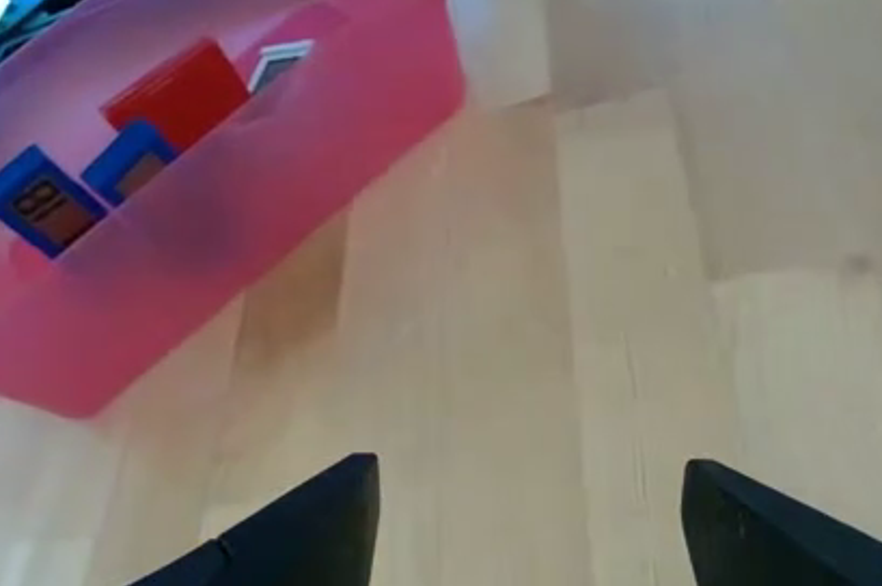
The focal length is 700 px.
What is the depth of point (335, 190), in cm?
30.3
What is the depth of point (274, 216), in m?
0.292
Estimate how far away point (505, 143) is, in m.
0.296
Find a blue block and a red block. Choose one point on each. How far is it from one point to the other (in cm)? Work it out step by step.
Blue block: pixel (33, 197), depth ≈ 30.7 cm
Red block: pixel (186, 95), depth ≈ 32.4 cm
Gap across the image ≈ 8.0 cm
Depth gap = 32.4 - 30.7 = 1.7 cm
Distance = √(gap across the image² + depth gap²) = √(8.0² + 1.7²) = 8.2 cm
